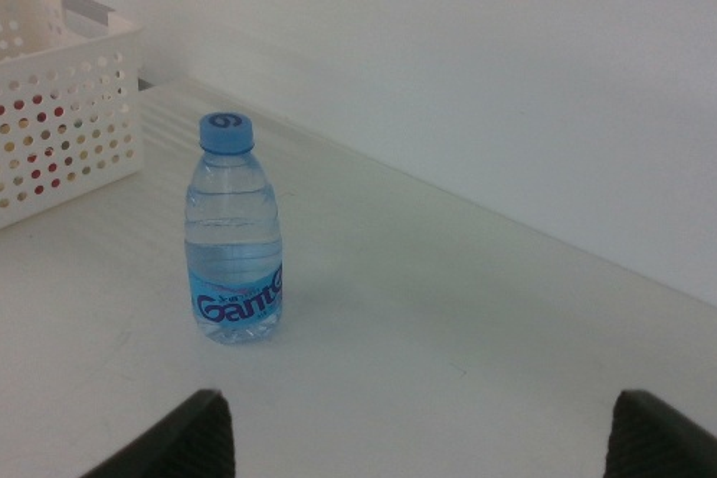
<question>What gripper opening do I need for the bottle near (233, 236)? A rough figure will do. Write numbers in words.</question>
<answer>six centimetres</answer>
